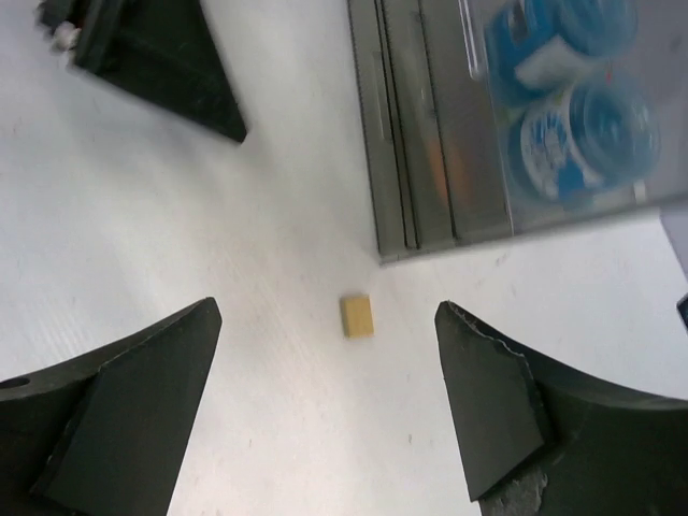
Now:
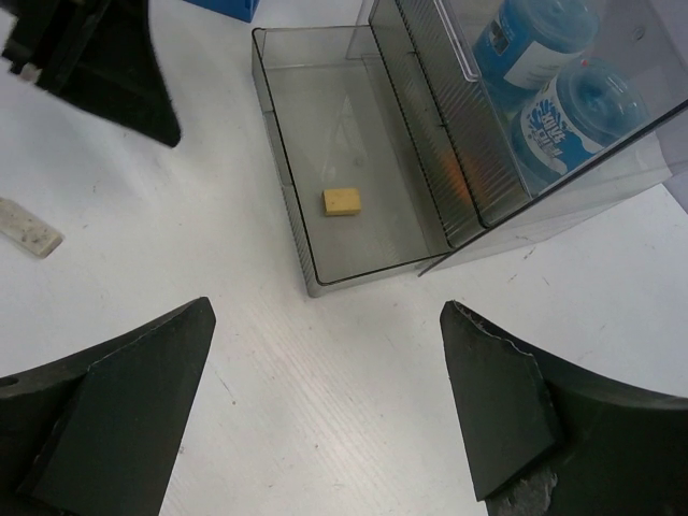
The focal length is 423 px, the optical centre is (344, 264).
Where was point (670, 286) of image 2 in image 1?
[630, 303]
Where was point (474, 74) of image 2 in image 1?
[480, 64]
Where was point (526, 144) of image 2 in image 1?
[521, 157]
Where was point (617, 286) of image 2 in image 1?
[580, 298]
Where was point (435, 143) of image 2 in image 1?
[423, 129]
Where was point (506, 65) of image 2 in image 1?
[520, 55]
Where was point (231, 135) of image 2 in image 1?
hidden
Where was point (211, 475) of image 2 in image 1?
hidden
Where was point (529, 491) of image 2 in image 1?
on the gripper
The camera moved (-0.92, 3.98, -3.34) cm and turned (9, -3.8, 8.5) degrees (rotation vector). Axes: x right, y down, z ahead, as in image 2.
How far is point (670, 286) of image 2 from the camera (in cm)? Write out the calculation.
Same point in image 1: (630, 303)
Lens distortion: small
Without the rotation = (630, 303) rotated by (-9, 3.8, -8.5) degrees = (687, 326)
Disparity in y = 326 - 286 = 40 px
Pixels from centre = 326 - 264 = 62 px
Depth = (focal length · move down - pixels from centre · move ahead) / disparity = (423 · 3.98 - 62 · (-3.34)) / 40 = (1683.54 - (-207.08)) / 40 = 1890.62 / 40 = 47.3 cm
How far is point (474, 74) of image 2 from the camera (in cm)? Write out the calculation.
Same point in image 1: (480, 64)
Lens distortion: small
Without the rotation = (480, 64) rotated by (-9, 3.8, -8.5) degrees = (477, 118)
Disparity in y = 118 - 74 = 44 px
Pixels from centre = 118 - 264 = -146 px
Depth = (focal length · move down - pixels from centre · move ahead) / disparity = (423 · 3.98 - (-146) · (-3.34)) / 44 = (1683.54 - 487.64) / 44 = 1195.9 / 44 = 27.2 cm
